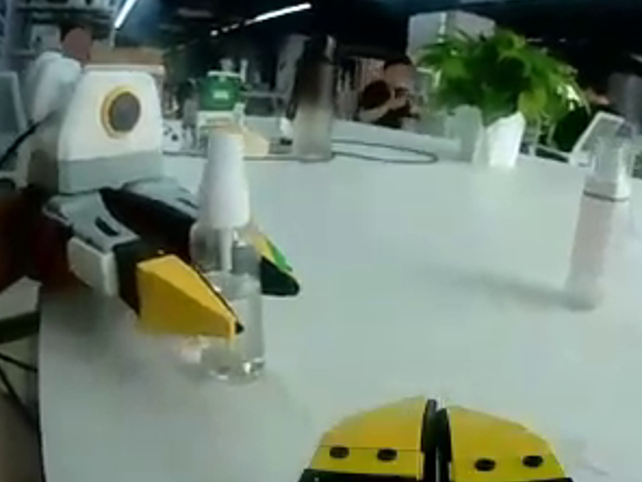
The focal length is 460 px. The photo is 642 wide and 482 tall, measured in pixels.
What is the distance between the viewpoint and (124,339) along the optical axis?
233mm

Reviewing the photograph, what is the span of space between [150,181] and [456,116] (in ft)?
2.874

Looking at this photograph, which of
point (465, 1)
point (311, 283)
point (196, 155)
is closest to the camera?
point (311, 283)

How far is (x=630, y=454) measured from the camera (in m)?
0.145

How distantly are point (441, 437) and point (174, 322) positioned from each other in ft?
0.410

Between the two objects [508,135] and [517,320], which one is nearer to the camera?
[517,320]

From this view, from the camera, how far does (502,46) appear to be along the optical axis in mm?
844

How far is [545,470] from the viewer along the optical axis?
0.231ft

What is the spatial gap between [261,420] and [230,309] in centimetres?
4.8

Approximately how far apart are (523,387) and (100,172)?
247 millimetres

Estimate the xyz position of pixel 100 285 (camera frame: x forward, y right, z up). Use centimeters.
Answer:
(19.5, -10.3, -2.2)

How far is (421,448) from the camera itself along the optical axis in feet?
0.285

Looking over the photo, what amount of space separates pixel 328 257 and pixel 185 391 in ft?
0.648

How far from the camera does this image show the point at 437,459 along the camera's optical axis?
92 mm

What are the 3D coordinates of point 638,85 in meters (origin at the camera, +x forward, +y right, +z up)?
(4.063, 3.507, 1.728)

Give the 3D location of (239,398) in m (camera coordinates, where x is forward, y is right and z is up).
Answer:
(0.197, -0.039, -0.070)

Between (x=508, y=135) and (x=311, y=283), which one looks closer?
(x=311, y=283)

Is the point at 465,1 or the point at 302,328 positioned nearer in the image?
the point at 302,328

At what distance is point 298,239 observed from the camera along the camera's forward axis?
413mm

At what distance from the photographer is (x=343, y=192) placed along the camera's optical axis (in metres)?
0.622

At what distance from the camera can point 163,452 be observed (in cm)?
15.9

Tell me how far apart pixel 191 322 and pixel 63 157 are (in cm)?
11.6

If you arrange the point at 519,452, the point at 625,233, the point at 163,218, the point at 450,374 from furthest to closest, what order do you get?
the point at 625,233 > the point at 163,218 > the point at 450,374 > the point at 519,452
